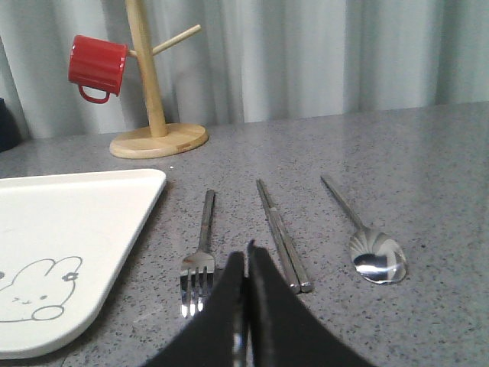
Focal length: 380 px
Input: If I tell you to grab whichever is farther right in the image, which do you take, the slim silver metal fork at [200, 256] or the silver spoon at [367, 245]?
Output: The silver spoon.
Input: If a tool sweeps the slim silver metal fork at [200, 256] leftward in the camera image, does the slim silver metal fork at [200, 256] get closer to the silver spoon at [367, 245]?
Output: No.
